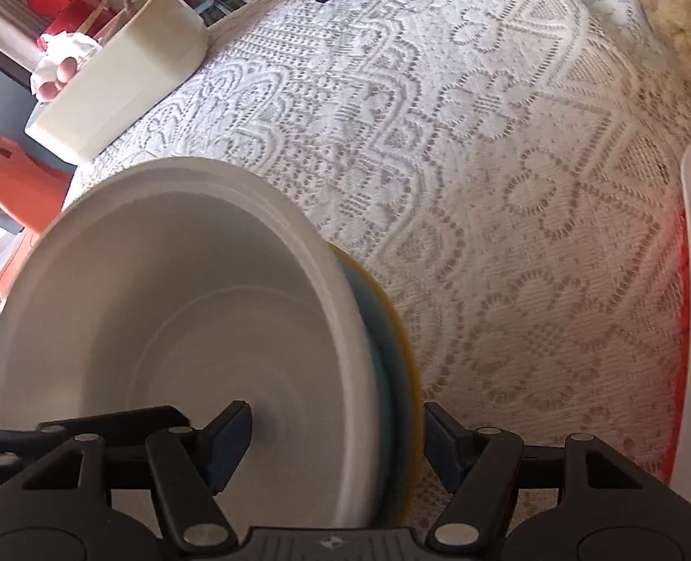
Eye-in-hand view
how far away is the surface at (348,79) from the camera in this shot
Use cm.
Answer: 28.6cm.
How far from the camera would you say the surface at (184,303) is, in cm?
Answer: 15.0cm.
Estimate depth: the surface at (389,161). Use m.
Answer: 0.240m.
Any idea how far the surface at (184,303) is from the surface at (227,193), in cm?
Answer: 6.4cm.
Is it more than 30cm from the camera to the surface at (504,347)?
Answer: No.
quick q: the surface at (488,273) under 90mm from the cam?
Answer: No.
